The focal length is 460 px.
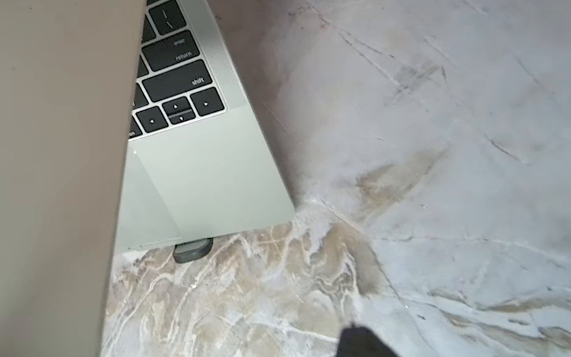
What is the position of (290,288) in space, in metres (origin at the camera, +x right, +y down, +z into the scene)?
(-0.001, 0.068, 0.349)

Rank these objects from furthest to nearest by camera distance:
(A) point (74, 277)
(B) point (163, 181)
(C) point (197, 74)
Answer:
(B) point (163, 181) > (C) point (197, 74) > (A) point (74, 277)

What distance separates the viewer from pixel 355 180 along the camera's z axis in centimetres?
34.0

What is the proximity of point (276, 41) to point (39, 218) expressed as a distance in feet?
0.889

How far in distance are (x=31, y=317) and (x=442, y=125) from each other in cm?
28.6

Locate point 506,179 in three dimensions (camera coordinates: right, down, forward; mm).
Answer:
(124, -3, 324)

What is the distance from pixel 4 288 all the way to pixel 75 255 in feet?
0.062

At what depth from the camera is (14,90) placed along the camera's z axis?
13.8 centimetres

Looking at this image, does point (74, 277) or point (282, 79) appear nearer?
point (74, 277)

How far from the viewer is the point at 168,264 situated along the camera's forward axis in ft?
1.203

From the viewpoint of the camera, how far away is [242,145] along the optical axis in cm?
29.7

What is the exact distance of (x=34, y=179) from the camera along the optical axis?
0.366ft

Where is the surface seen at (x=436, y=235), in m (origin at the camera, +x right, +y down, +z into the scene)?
(0.087, 0.029, 0.332)

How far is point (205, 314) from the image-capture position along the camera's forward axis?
36.1cm

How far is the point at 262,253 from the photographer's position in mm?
352

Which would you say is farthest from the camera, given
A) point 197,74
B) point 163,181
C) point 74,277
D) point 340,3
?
point 340,3

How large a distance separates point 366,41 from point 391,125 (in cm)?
5.5

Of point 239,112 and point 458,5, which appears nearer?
point 239,112

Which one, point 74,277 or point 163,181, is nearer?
point 74,277

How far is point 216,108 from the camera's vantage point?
0.279 meters

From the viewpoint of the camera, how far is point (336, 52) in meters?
0.340

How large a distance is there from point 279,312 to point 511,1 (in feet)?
0.781
